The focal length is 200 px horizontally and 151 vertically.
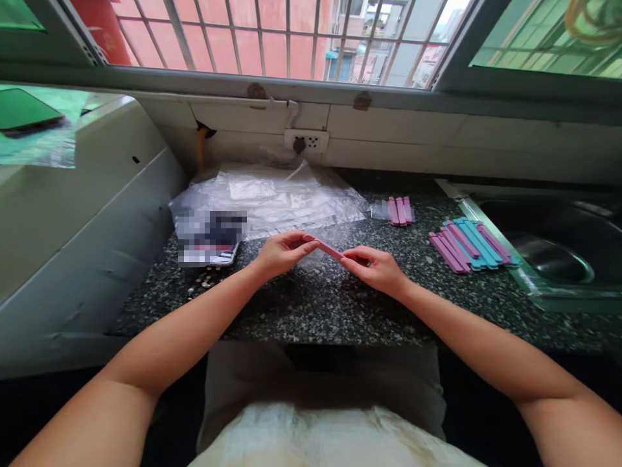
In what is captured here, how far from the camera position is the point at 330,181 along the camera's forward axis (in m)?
0.574

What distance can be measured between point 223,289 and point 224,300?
2.0 cm

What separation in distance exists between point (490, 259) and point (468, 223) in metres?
0.115

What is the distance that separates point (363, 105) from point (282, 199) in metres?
0.343

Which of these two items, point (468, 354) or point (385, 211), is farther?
point (385, 211)

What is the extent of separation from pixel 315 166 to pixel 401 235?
0.370m

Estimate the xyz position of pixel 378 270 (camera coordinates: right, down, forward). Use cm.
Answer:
(9.8, 7.1, 29.8)

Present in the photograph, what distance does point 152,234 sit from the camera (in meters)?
0.423

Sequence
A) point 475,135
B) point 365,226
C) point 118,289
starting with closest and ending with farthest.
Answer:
point 118,289 < point 365,226 < point 475,135

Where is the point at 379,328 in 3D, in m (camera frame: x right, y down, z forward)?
(0.102, 0.187, 0.305)

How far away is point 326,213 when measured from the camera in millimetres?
470

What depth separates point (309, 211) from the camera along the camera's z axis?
18.42 inches

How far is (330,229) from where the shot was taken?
44.2cm

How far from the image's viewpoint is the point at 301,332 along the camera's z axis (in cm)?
29.3

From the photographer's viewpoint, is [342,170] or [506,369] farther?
[342,170]

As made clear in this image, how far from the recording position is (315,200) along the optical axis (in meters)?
0.497

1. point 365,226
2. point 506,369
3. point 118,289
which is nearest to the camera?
point 506,369

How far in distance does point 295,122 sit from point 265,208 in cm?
31.1

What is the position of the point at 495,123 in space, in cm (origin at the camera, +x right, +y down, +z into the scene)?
(44.6, -35.3, 50.3)

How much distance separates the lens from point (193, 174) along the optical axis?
1.854 feet

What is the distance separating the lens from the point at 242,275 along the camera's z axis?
277 mm

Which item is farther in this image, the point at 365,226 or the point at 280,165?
the point at 280,165

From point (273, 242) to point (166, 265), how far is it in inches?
8.42
